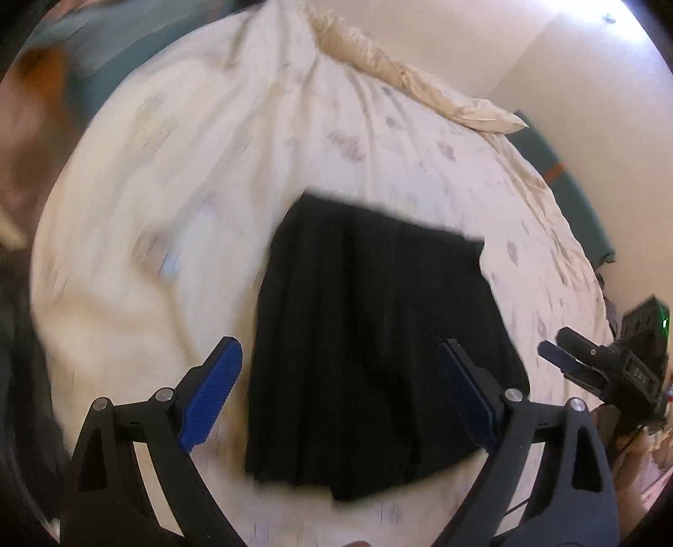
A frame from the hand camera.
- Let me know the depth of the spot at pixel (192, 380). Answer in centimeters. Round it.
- around 7 centimeters
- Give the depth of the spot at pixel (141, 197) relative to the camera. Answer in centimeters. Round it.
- around 17 centimeters
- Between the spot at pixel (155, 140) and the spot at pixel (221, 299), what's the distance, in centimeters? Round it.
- around 17 centimeters
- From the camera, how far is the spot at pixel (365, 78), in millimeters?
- around 620 millimeters
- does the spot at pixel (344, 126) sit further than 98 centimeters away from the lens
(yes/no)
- no
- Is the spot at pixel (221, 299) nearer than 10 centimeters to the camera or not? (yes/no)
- no
